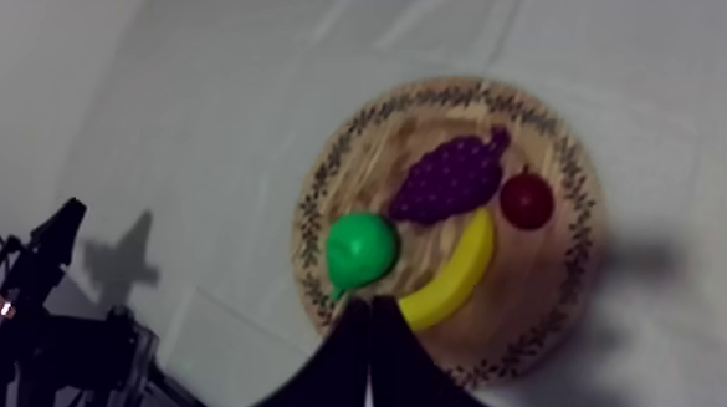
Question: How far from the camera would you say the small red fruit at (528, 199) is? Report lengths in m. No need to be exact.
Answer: 0.38 m

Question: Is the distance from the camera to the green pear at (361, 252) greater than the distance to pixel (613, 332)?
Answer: Yes

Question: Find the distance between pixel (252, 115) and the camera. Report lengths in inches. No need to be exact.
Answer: 24 in

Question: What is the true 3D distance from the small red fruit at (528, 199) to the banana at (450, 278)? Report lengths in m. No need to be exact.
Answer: 0.09 m

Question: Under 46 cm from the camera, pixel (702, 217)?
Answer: Yes

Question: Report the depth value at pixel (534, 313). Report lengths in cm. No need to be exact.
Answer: 39 cm

